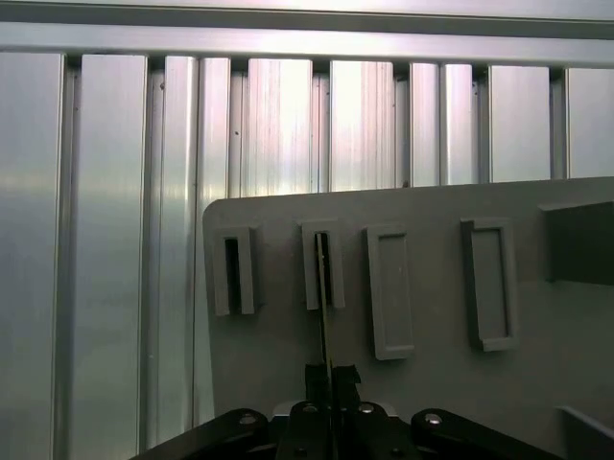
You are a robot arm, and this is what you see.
depth of pixel column 27, row 333
(Unit: cm) Format: JSON

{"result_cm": 18}

How far from the camera would you say pixel column 81, row 390 is in cm? Format: JSON

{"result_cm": 18}

How far does the ribbed aluminium table at column 114, row 241 lie from the point of view of this shot in cm? Format: JSON

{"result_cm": 18}

